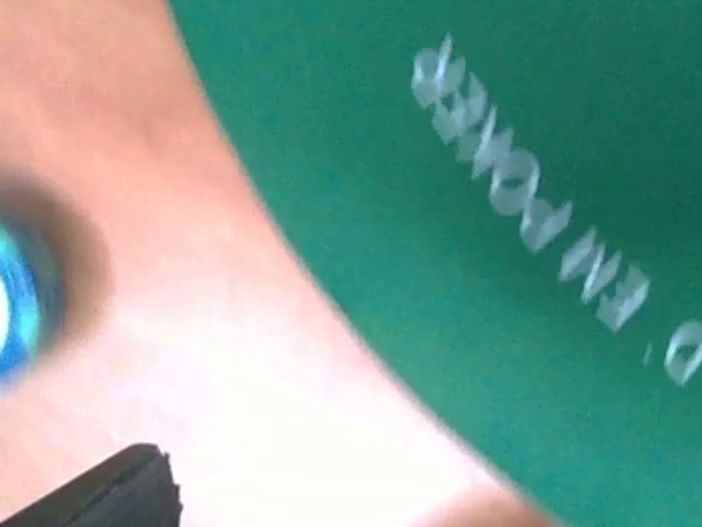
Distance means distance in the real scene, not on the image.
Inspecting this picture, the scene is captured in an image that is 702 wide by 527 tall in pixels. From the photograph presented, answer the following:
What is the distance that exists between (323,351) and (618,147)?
0.261 feet

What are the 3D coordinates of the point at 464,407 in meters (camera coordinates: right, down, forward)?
(0.026, 0.032, 0.175)

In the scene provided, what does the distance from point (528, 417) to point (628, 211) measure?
51mm

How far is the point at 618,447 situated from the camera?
17.0 cm

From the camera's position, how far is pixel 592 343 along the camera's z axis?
16.8 cm

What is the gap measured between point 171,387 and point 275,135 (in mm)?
63

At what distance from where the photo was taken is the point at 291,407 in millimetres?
184

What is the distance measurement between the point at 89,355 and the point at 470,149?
0.327 ft

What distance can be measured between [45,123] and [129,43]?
1.06 inches

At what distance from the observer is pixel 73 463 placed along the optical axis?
0.195 m

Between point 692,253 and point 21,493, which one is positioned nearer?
point 692,253

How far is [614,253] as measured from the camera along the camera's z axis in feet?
0.541

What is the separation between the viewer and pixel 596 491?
172 millimetres

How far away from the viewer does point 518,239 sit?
0.552ft

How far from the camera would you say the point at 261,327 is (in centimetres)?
18.3

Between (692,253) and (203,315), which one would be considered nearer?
(692,253)

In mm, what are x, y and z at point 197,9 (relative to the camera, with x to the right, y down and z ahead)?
(-33, -56, 175)

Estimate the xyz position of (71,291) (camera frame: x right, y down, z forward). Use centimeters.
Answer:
(-6.3, 0.6, 18.9)

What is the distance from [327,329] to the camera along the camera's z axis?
0.591ft

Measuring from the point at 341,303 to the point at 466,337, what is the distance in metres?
0.029
